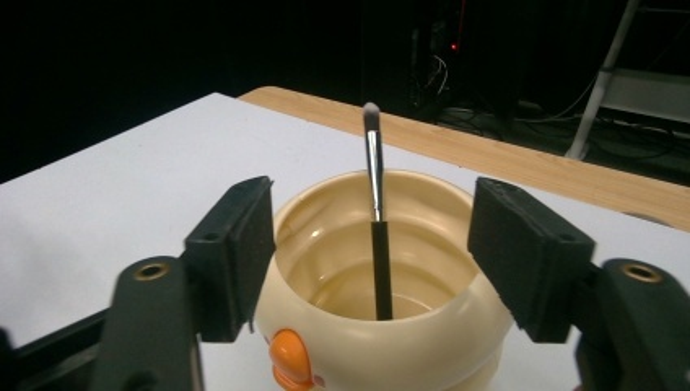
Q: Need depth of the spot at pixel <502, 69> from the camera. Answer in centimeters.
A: 156.5
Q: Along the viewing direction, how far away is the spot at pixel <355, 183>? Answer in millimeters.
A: 163
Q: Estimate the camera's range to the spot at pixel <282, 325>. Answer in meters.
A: 0.109
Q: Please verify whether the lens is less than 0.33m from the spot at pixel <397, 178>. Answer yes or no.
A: yes
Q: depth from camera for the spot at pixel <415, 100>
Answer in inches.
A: 69.7
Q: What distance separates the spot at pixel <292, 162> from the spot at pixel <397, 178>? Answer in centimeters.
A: 22.5
